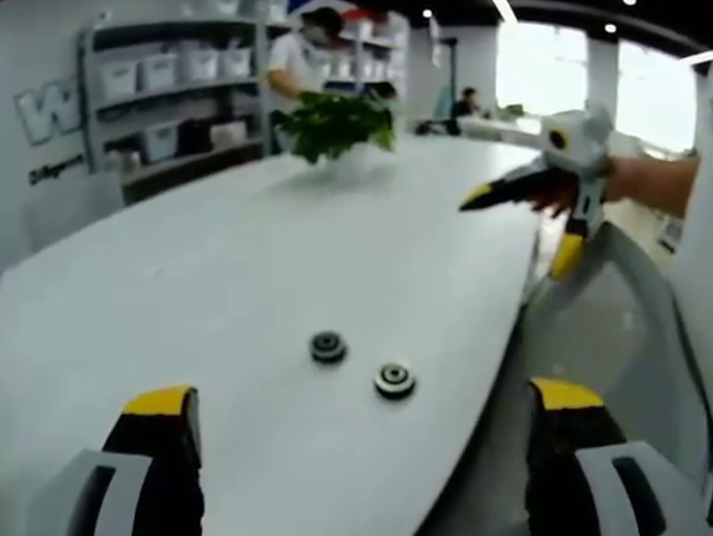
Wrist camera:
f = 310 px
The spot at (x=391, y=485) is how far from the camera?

About 8.9 inches.

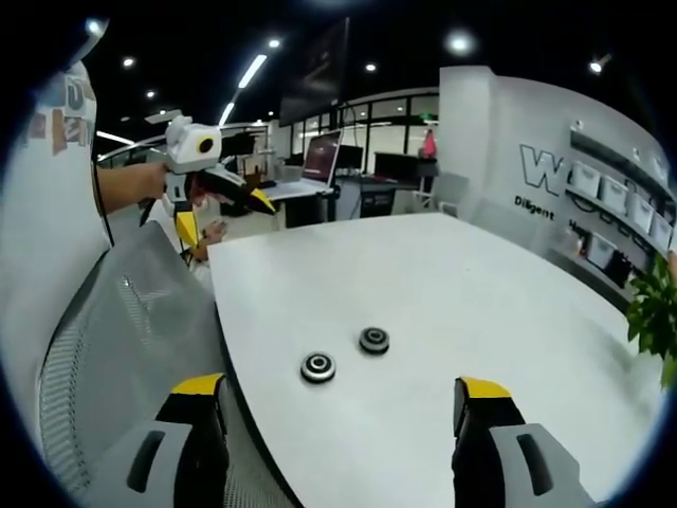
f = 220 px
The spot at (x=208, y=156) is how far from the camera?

About 9.5 inches.

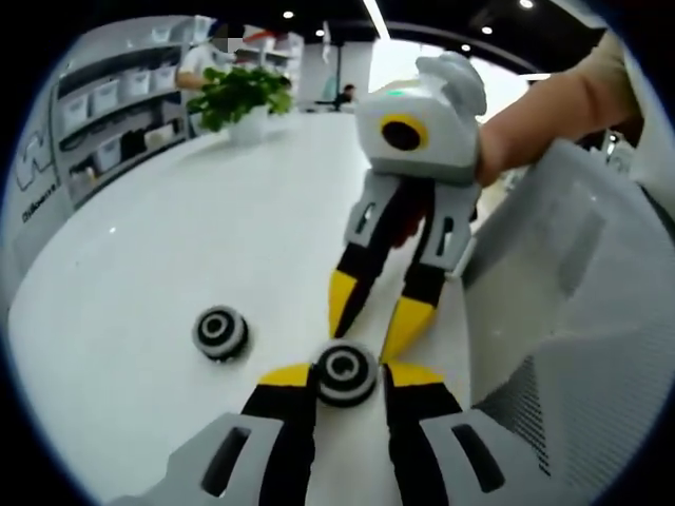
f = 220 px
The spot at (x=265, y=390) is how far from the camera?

About 3.2 inches.

